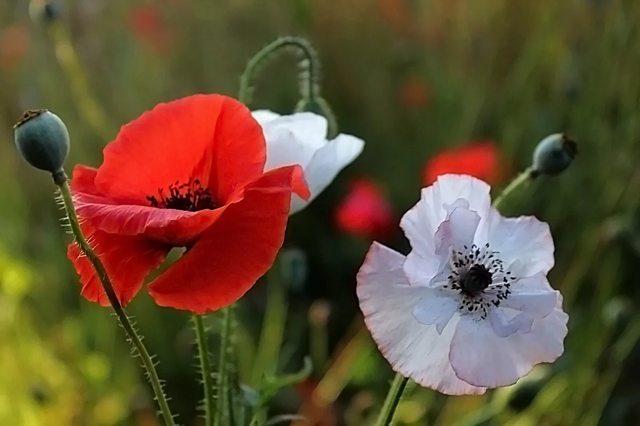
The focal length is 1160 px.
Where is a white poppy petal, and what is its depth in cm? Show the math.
Position in the image: (404, 327)
Edge pixels: (367, 255), (448, 393)
Apparent size = sqrt((448 - 367)^2 + (393 - 255)^2) = 160 px
Real size ≈ 4.3 cm
Distance = focal length * real size / apparent size = 1160 * 4.3 / 160 = 31.2 cm
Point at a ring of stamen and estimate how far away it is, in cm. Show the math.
Position in the image: (184, 197)
Edge pixels: (146, 198), (212, 197)
Apparent size = sqrt((212 - 146)^2 + (198 - 197)^2) = 66 px
Real size ≈ 2.0 cm
Distance = focal length * real size / apparent size = 1160 * 2.0 / 66 = 35.2 cm
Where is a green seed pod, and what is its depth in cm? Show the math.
Position in the image: (42, 140)
Edge pixels: (26, 111), (61, 175)
Apparent size = sqrt((61 - 26)^2 + (175 - 111)^2) = 73 px
Real size ≈ 1.9 cm
Distance = focal length * real size / apparent size = 1160 * 1.9 / 73 = 30.2 cm
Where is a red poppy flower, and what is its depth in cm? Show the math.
Position in the image: (183, 205)
Edge pixels: (82, 280), (264, 146)
Apparent size = sqrt((264 - 82)^2 + (280 - 146)^2) = 226 px
Real size ≈ 6.4 cm
Distance = focal length * real size / apparent size = 1160 * 6.4 / 226 = 32.8 cm
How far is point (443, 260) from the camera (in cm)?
31.5
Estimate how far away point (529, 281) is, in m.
0.32
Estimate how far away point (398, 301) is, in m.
0.31
